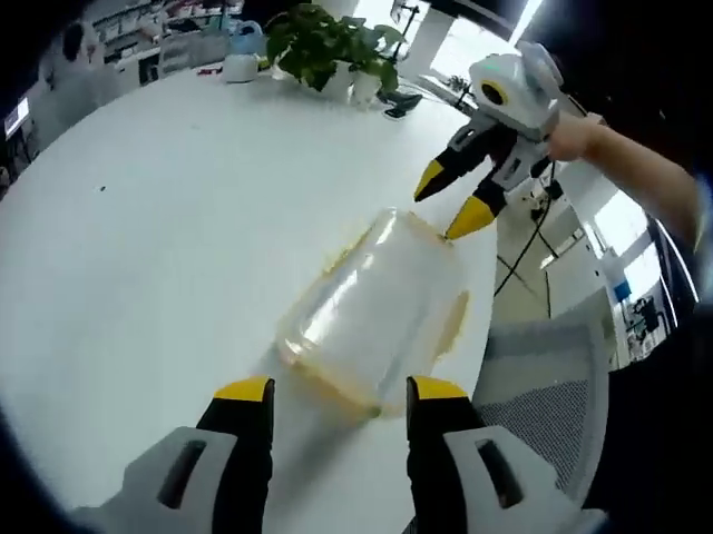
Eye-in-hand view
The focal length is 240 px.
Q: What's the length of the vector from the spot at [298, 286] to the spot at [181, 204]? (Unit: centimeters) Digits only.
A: 18.7
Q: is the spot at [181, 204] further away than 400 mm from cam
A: no
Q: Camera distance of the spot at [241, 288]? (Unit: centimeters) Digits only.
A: 21.2
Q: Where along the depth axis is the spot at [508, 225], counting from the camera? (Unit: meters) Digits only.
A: 2.265
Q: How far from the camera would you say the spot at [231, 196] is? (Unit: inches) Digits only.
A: 10.3
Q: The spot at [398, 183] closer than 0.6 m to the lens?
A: yes
